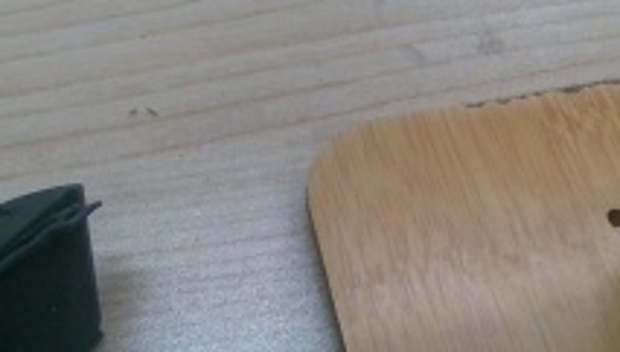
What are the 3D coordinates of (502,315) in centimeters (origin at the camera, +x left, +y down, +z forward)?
(-2.9, 2.1, 9.4)

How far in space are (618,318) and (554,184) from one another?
2.4cm

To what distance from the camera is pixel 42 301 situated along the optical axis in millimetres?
72

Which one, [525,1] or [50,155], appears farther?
[525,1]

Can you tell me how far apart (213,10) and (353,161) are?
4.8 centimetres

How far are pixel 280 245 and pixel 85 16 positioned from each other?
0.062 meters

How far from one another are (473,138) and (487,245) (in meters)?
0.020

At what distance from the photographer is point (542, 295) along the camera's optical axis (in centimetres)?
9.6

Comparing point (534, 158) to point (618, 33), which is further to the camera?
point (618, 33)

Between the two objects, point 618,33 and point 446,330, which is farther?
point 618,33

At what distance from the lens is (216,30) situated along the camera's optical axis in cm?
12.6

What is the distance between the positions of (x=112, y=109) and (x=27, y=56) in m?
0.021

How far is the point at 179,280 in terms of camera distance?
0.102 metres

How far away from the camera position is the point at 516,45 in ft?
0.422

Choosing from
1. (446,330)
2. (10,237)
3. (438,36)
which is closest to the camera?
(10,237)

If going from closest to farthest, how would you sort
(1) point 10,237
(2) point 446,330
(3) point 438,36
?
(1) point 10,237 → (2) point 446,330 → (3) point 438,36

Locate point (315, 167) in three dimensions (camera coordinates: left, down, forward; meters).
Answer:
(-0.001, -0.001, 0.104)

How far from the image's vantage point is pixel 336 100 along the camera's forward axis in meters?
0.120

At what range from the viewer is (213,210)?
0.356ft

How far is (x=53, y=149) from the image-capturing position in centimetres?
11.2

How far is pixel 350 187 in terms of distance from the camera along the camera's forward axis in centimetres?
10.3

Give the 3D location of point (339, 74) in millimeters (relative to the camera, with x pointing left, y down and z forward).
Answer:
(-6, -20, 123)

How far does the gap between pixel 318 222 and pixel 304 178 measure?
0.046ft
